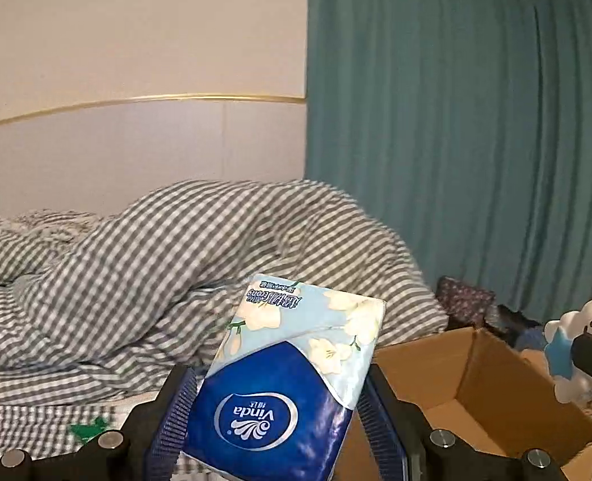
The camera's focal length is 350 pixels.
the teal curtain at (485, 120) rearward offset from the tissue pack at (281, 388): 160.8 centimetres
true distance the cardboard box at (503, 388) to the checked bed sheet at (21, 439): 77.1 centimetres
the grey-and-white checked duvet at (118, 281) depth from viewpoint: 47.6 centimetres
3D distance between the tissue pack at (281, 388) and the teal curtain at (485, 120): 208.1 centimetres
